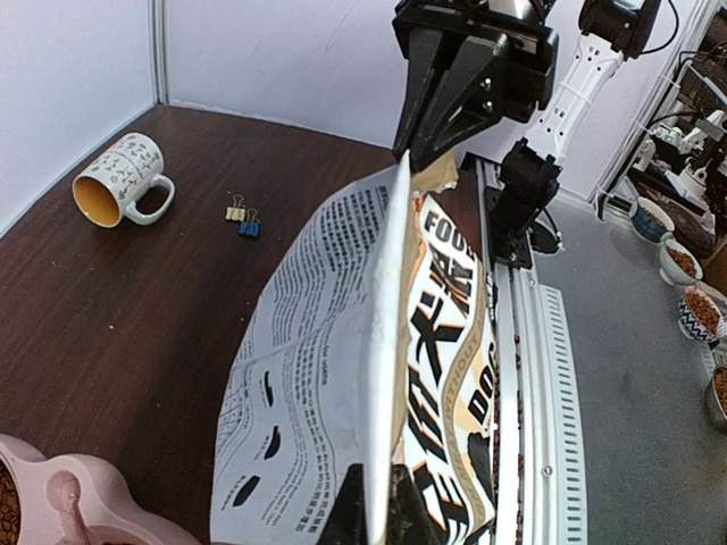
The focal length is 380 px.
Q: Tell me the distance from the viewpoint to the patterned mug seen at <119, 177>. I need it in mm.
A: 398 millimetres
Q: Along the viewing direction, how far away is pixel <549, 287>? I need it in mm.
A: 528 millimetres
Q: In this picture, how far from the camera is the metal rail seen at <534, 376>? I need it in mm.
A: 419 millimetres
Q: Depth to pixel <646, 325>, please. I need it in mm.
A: 522 millimetres
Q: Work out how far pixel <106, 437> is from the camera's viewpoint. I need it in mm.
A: 276 millimetres
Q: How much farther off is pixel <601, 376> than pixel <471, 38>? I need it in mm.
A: 261 millimetres
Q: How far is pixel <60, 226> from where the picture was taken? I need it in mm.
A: 419 millimetres
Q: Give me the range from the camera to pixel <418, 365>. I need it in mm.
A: 174 millimetres
